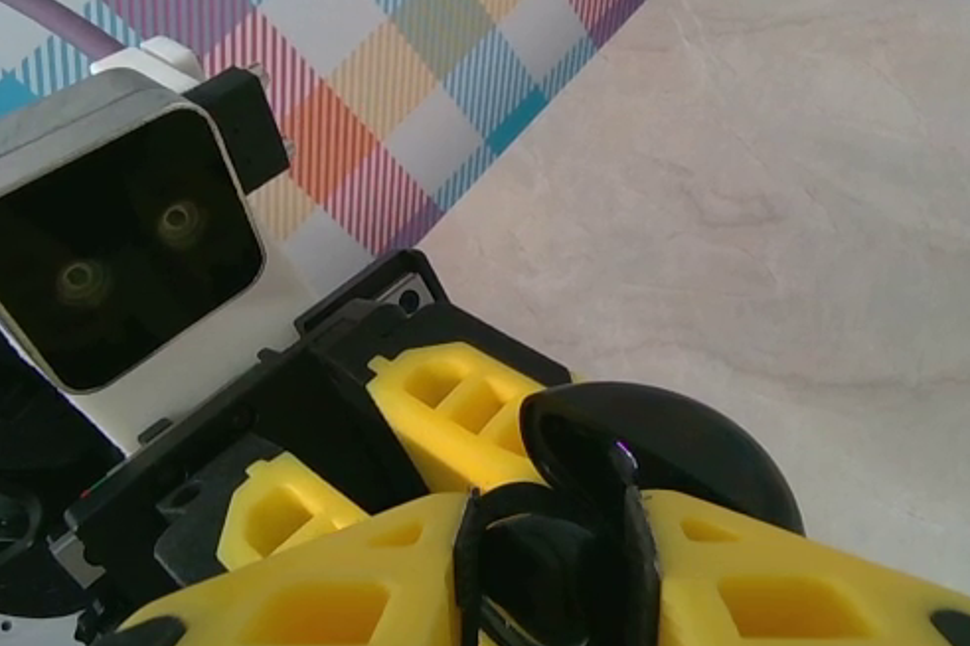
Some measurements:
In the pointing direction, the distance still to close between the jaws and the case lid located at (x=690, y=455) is 0.011 m.
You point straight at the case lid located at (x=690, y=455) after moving 0.018 m right and 0.002 m up.
